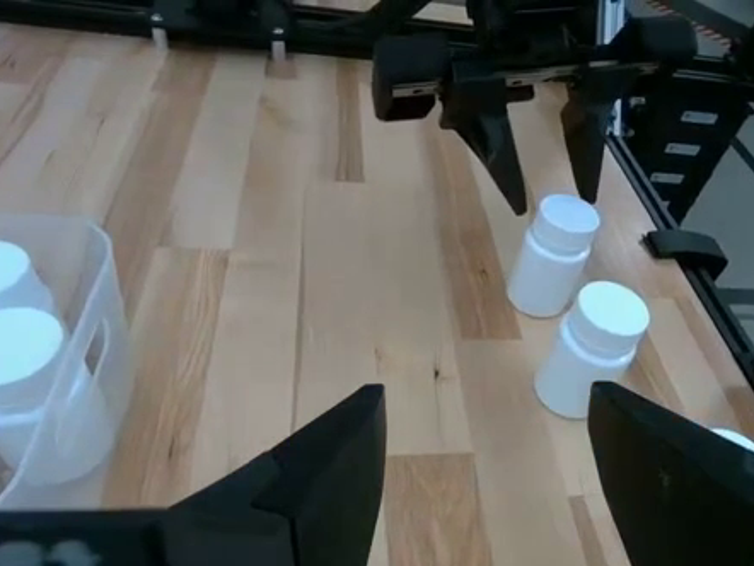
Q: Does the bottle cap seen at (x=567, y=219) fit in 0.06 metres of space side to side?
A: yes
Q: Depth reading at the bottle cap seen at (x=567, y=219)?
A: 0.312 metres
